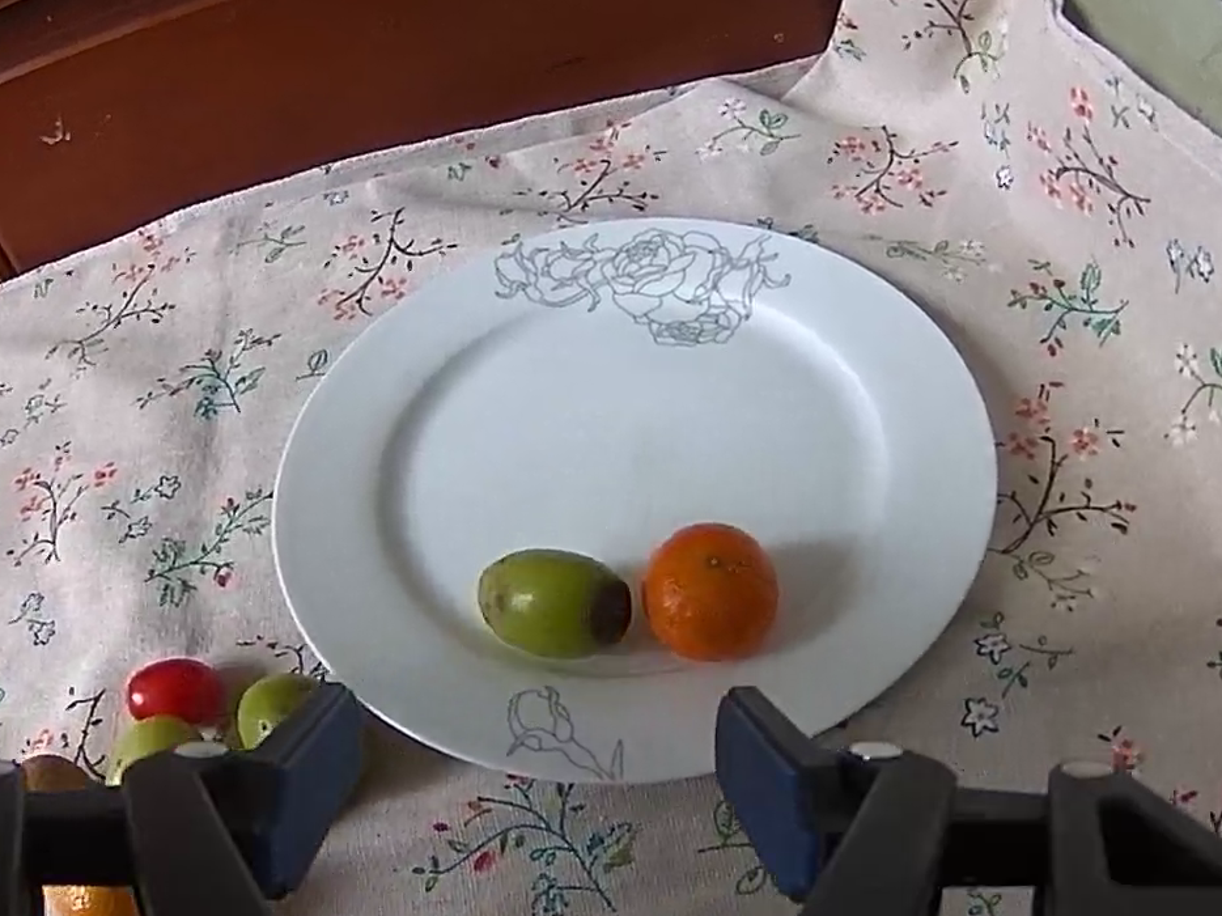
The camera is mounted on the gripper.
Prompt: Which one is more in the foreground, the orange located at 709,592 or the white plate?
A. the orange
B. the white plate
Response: A.

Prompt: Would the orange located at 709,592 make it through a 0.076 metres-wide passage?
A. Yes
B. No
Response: A.

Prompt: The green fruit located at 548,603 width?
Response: 0.025 metres.

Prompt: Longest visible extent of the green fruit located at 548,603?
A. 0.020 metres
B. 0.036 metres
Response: B.

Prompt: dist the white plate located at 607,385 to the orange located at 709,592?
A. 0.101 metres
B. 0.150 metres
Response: A.

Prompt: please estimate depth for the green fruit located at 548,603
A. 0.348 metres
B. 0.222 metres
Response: B.

